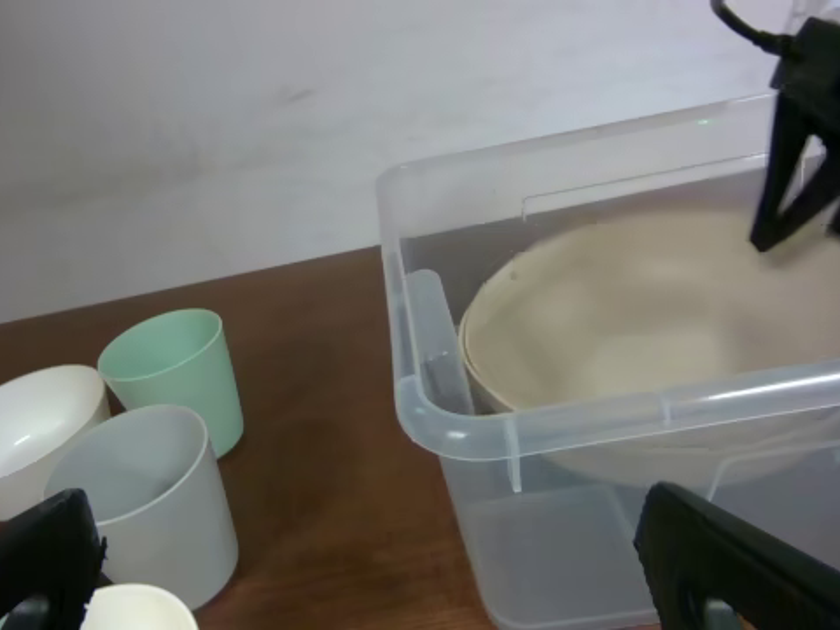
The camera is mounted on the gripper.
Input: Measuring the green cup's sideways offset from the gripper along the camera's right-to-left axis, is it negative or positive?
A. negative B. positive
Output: B.
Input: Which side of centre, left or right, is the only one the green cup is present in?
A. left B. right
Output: A.
